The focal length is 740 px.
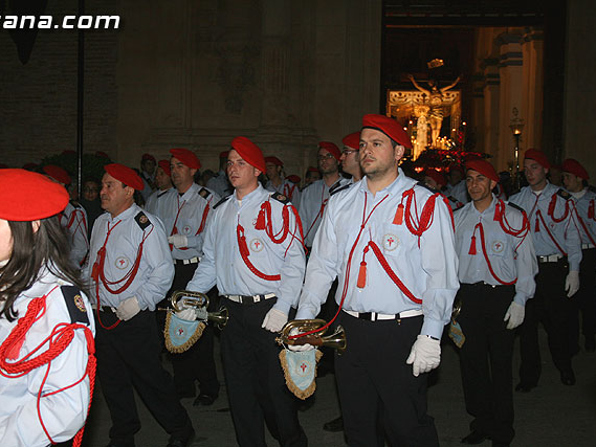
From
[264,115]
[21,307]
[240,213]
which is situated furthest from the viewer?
[264,115]

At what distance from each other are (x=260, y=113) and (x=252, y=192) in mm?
10472

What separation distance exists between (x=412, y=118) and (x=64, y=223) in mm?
24536

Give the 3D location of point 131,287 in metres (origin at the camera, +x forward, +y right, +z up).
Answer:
(5.88, -1.33, -0.51)

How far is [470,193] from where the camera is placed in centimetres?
676

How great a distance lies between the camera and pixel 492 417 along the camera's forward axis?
6239 mm

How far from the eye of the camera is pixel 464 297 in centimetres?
654

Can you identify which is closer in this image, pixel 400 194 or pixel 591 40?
pixel 400 194

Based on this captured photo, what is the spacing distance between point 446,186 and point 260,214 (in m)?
10.5

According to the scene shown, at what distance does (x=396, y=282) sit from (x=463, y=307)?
2264 mm

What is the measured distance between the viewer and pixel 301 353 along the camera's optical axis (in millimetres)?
4419

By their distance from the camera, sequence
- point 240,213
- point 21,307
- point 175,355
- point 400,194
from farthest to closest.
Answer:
point 175,355, point 240,213, point 400,194, point 21,307

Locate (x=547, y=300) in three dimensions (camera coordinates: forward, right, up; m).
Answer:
(8.67, 2.90, -0.90)

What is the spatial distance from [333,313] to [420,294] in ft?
13.9

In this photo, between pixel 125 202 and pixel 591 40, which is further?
pixel 591 40

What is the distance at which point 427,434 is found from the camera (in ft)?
14.4

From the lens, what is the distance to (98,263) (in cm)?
599

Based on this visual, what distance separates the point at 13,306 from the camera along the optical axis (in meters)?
2.71

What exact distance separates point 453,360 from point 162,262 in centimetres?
493

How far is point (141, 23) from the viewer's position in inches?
652

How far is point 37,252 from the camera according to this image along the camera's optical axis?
9.14 ft

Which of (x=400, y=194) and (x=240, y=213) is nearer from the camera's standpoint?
(x=400, y=194)

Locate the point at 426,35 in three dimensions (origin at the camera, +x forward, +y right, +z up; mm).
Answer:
(34559, 5996, 8777)
